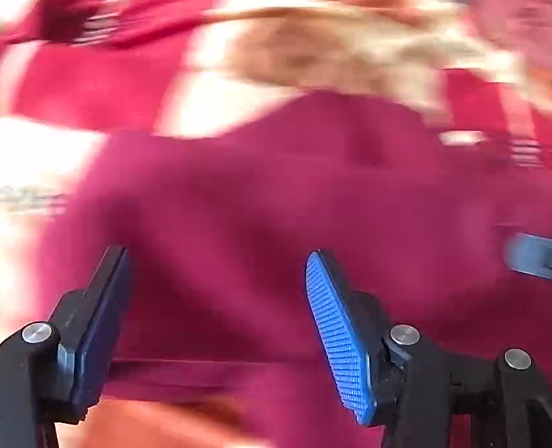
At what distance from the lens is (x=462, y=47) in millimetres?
453

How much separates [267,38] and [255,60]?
1.12 inches

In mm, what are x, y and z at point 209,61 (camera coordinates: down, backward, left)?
(-127, -294, 51)

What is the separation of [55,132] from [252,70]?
15.8 cm

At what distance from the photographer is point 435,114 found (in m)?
0.379

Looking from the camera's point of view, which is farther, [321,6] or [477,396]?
[321,6]

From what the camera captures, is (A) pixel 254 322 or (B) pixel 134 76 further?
(B) pixel 134 76

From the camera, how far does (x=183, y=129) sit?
0.769 ft

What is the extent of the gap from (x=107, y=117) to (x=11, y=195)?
0.260 ft

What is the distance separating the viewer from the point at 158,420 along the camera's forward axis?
0.568ft

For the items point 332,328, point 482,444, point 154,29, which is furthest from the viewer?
point 154,29

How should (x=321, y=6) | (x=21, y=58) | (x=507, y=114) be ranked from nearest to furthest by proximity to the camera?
(x=21, y=58), (x=321, y=6), (x=507, y=114)

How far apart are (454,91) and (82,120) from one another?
384mm

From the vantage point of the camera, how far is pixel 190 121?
0.237 meters

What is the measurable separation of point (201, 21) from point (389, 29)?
201mm

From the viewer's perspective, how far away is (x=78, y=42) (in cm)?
31.6

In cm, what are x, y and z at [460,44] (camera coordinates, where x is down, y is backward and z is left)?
(-22.3, -45.4, -25.3)

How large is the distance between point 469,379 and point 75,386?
0.261ft

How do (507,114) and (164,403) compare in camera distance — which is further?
(507,114)

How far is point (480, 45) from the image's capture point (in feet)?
1.523

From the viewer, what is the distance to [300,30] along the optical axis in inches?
12.83

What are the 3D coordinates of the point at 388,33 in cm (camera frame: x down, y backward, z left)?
(-19.3, -37.5, -12.4)

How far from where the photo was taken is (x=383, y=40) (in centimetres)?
36.6
